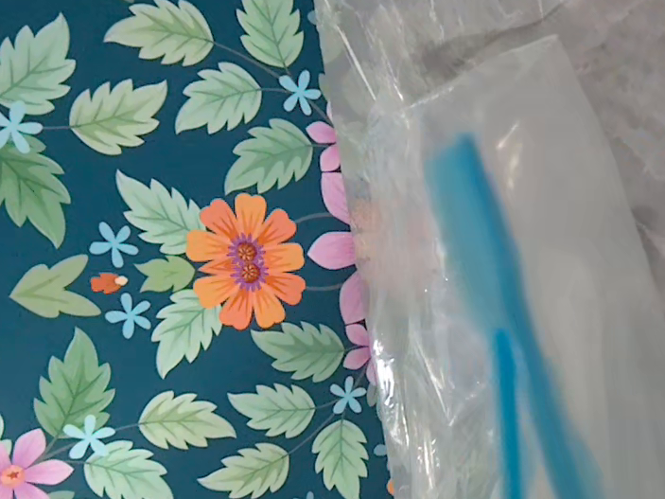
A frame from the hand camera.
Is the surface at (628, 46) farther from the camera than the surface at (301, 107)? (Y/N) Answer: N.
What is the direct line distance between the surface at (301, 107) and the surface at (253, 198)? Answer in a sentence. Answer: Measured point to point, the surface at (301, 107) and the surface at (253, 198) are 0.083 meters apart.
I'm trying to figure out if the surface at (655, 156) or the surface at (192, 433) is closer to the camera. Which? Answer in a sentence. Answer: Checking the surface at (655, 156) against the surface at (192, 433), the one with less depth is the surface at (655, 156).
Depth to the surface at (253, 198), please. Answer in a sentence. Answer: The estimated depth of the surface at (253, 198) from the camera is 0.584 meters.
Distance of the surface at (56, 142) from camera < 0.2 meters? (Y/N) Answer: N.
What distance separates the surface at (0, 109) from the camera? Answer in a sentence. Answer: In this image, the depth of the surface at (0, 109) is roughly 0.549 meters.
